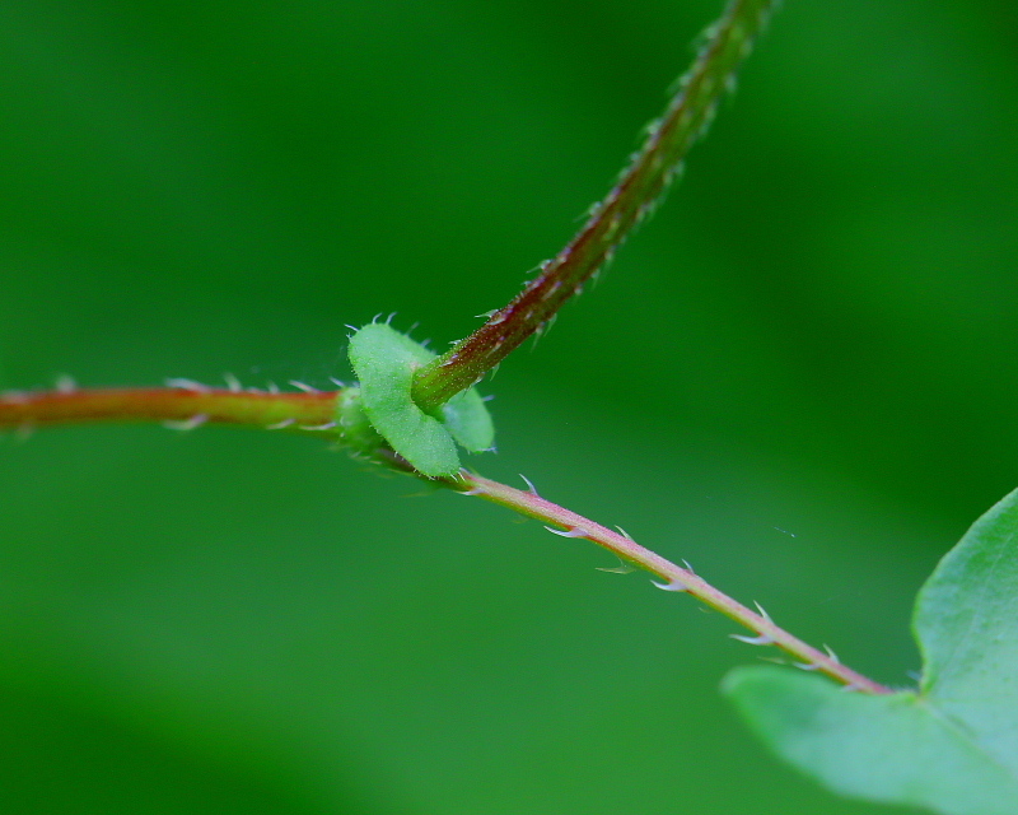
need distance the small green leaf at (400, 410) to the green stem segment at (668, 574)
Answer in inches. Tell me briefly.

Roughly 0.6 inches in a straight line.

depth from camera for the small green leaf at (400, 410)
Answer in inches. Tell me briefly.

Close to 2.5 inches.

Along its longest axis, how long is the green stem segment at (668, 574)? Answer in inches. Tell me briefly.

About 0.9 inches.

